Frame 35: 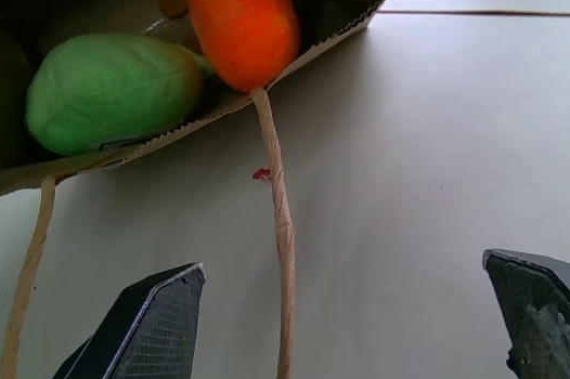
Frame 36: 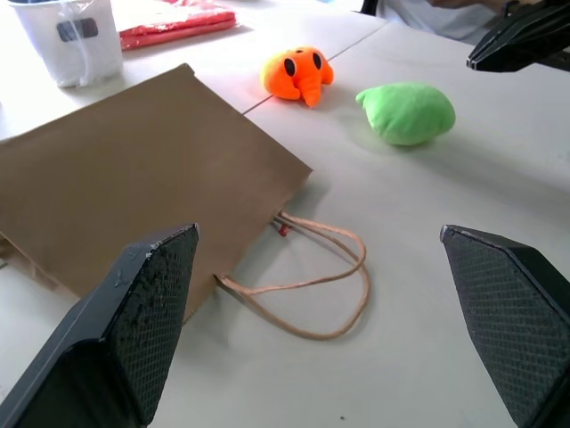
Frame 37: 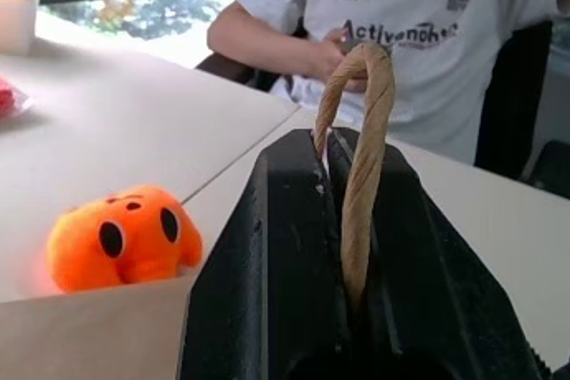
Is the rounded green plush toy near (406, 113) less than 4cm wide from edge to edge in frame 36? no
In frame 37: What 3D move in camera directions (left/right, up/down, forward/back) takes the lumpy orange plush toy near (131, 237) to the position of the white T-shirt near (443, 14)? right 37cm, up 23cm and forward 66cm
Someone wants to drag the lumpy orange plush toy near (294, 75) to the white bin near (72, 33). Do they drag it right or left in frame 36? left
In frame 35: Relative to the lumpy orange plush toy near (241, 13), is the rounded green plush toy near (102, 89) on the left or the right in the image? left
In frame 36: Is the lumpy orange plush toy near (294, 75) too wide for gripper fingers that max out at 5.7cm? yes
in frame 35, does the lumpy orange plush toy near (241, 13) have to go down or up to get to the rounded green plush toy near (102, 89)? down
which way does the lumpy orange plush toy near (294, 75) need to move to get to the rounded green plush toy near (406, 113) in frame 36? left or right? right
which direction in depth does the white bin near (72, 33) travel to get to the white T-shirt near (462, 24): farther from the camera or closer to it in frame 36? farther
